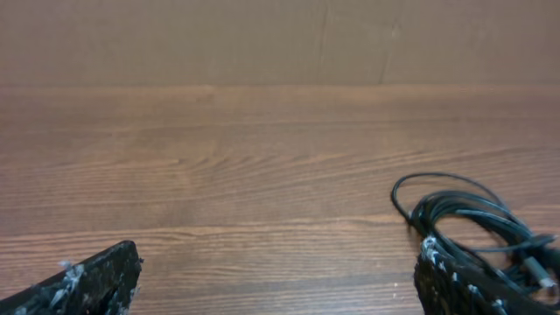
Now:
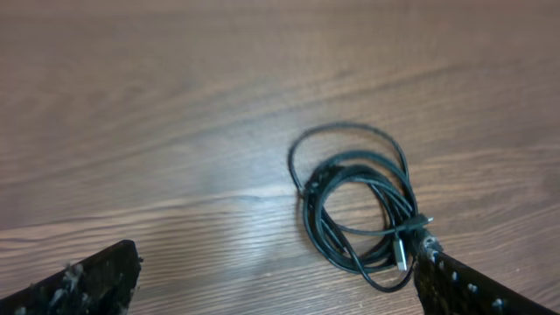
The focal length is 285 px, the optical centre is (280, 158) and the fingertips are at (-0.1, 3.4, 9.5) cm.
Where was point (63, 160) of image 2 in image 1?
[221, 190]
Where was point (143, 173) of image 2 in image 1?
[277, 200]
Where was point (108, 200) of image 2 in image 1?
[251, 215]
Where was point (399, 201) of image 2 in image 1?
[513, 226]
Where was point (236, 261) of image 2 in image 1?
[360, 269]
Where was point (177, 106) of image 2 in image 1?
[300, 165]
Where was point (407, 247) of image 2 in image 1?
[543, 263]
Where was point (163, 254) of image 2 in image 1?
[293, 256]
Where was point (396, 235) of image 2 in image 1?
[523, 253]
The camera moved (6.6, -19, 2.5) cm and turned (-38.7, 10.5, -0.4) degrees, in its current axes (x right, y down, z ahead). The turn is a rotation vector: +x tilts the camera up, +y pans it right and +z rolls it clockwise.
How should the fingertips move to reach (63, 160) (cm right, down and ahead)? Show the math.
Match in image 1: (221, 190)
Lens distortion: small
With the camera's turn undone = (221, 190) rotated by (38.7, -10.5, 0.4) degrees = (145, -29)
Shift in y = -29 − 160 = -189 px
Pixels from centre = -29 − 158 = -187 px
Depth = (focal length × move down − pixels from centre × move ahead) ÷ shift = (285 × (-19) − (-187) × 2.5) ÷ (-189) = (-5415 − (-467.5)) ÷ (-189) = -4947.5 ÷ (-189) = 26.2 cm
Right of the camera ≈ -20.2 cm
Down from the camera ≈ 0.2 cm
Offset = (right, down, depth) − fingertips = (-20.2, 0.2, 26.2) − (-0.1, 3.4, 9.5) = (-20.1, -3.2, 16.7) cm
Between the fingers? no
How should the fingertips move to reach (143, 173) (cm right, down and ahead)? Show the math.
Match in image 1: (277, 200)
Lens distortion: small
With the camera's turn undone = (277, 200) rotated by (38.7, -10.5, 0.4) degrees = (218, -11)
Shift in y = -11 − 173 = -184 px
Pixels from centre = -11 − 158 = -169 px
Depth = (focal length × move down − pixels from centre × move ahead) ÷ shift = (285 × (-19) − (-169) × 2.5) ÷ (-184) = (-5415 − (-422.5)) ÷ (-184) = -4992.5 ÷ (-184) = 27.1 cm
Right of the camera = (x − centre x) × depth ÷ focal length = (143 − 280) × 27.1 ÷ 285 = -13.0 cm
Down from the camera = (y − centre y) × depth ÷ focal length = (173 − 158) × 27.1 ÷ 285 = 1.4 cm
Offset = (right, down, depth) − fingertips = (-13.0, 1.4, 27.1) − (-0.1, 3.4, 9.5) = (-12.9, -2.0, 17.6) cm
Between the fingers? no
